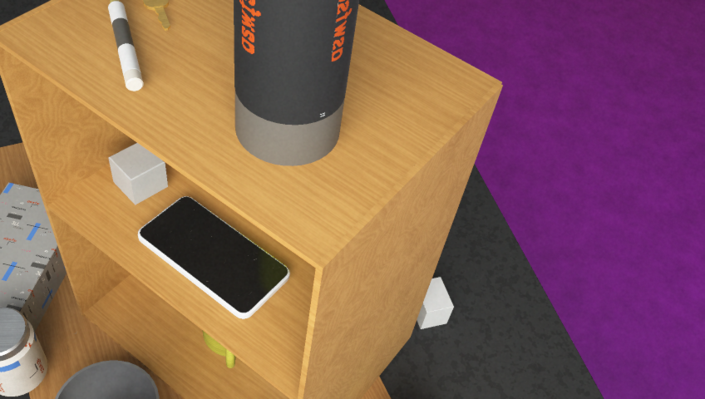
[request] Give the range difference of the phone near column 214, row 256 relative to the spot at column 318, row 105.
[reply] 21.9 centimetres
[request] Give the range difference of the spot at column 53, row 240 relative to the marker near column 125, row 46.
[reply] 31.9 centimetres
[request] Give the range difference of the spot at column 651, row 43 relative to the block near column 138, row 173.
[reply] 187.4 centimetres
[request] Could you tell me how far apart the block near column 138, row 173 and the phone near column 214, row 256 really are?
[reply] 11.1 centimetres
[request] Estimate the real-world distance between the spot at column 213, row 353 and the marker near column 125, row 46.
[reply] 43.0 centimetres
[request] Looking at this photo, what's the depth of the spot at column 213, row 353?
[reply] 84.8 centimetres
[request] Which is nearer to the camera, would you say: the spot at column 513, row 241 or the spot at column 202, row 22?
[reply] the spot at column 202, row 22
